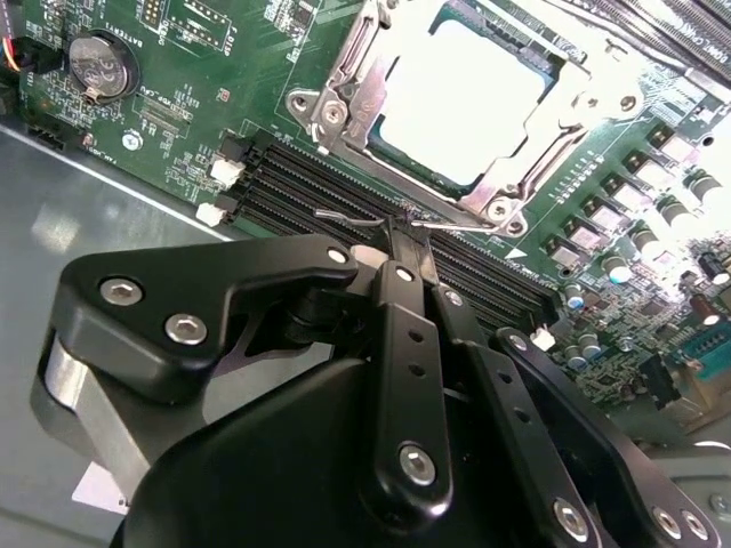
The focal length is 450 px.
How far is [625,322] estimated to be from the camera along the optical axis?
20.0cm

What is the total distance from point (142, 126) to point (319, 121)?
2.79 inches

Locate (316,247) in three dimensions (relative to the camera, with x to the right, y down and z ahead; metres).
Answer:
(-0.012, -0.006, 0.114)

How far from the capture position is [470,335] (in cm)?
11.2

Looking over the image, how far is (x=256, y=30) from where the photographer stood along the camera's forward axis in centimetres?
14.7

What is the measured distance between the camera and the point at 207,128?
0.17 metres

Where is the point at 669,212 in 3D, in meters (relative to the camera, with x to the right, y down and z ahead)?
(0.111, -0.021, 0.162)

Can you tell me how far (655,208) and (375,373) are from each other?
142 mm

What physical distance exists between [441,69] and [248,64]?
0.07 m

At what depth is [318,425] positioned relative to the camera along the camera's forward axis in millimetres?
71

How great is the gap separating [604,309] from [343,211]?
0.12 metres

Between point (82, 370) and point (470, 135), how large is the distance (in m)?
0.13

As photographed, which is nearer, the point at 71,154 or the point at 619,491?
the point at 619,491

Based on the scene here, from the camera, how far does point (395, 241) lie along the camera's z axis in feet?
0.47

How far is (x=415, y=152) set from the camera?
0.16m

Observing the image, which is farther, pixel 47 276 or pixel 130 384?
pixel 47 276

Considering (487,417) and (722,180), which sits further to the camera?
(722,180)

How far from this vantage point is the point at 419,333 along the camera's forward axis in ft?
0.31

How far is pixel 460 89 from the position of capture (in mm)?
142

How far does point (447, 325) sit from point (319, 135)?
0.09 metres

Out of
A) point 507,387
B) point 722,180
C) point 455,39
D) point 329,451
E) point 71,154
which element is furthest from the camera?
point 71,154

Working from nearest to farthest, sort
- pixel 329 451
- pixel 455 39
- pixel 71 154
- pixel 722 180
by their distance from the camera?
pixel 329 451 → pixel 455 39 → pixel 722 180 → pixel 71 154

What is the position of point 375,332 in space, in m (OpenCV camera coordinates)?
(0.002, 0.013, 0.095)
